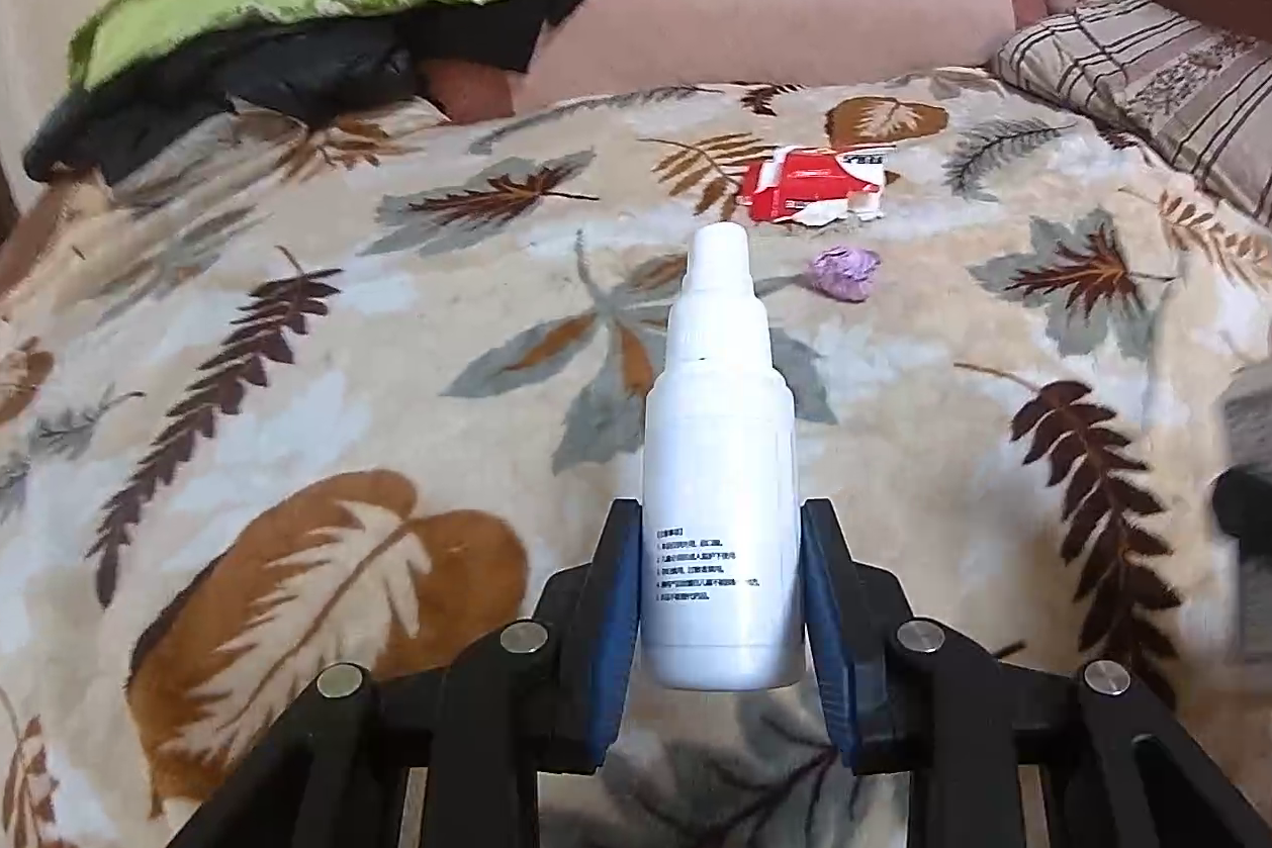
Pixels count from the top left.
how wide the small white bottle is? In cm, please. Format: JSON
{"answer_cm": 2.7}
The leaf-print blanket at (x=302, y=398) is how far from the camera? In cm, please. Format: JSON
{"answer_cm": 22.2}
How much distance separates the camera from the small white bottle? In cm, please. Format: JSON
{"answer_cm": 10.5}
